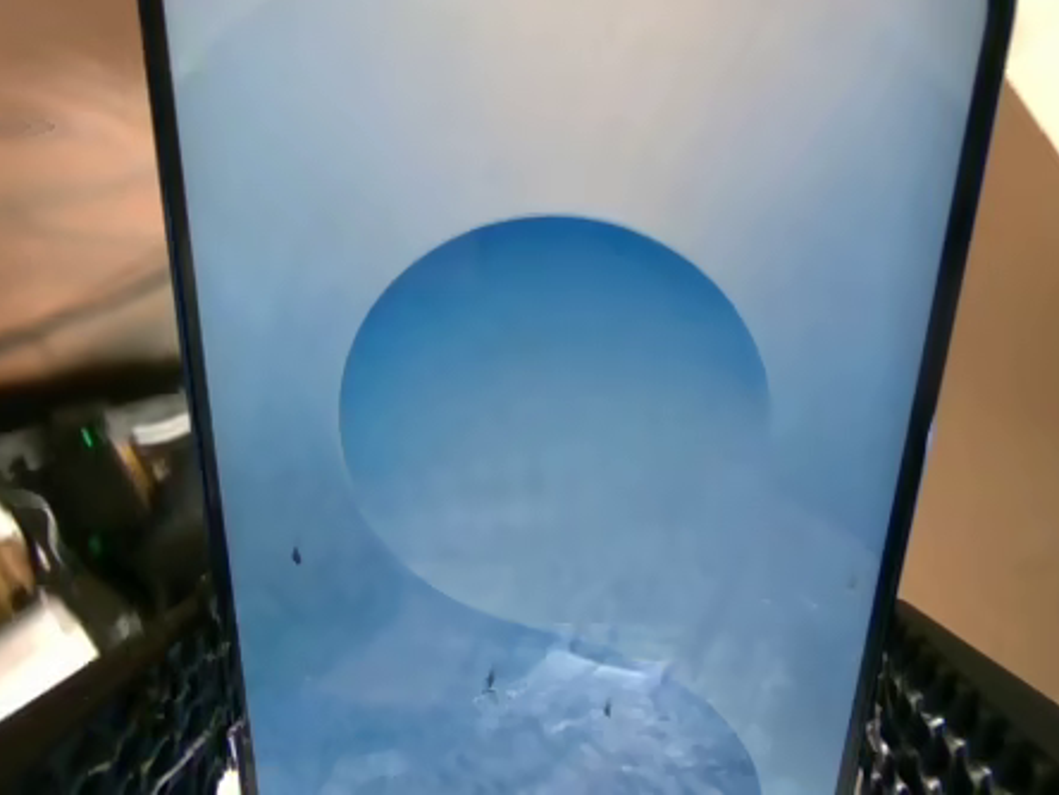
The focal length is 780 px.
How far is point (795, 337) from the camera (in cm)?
7.3
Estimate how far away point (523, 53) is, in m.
0.066
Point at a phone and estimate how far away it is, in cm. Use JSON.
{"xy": [571, 165], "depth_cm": 6.9}
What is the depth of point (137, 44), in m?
0.236
